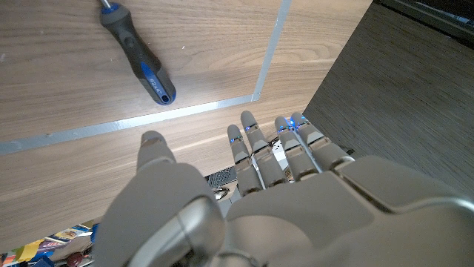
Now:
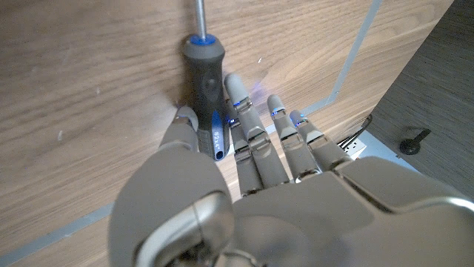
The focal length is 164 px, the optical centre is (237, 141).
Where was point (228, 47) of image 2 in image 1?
[155, 30]
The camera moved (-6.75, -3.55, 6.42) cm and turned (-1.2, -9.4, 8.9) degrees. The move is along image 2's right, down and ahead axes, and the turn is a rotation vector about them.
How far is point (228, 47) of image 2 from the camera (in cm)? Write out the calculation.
Same point in image 1: (155, 30)
Lens distortion: small, but non-square pixels can throw off triangulation
Estimated depth ≈ 12.2 cm
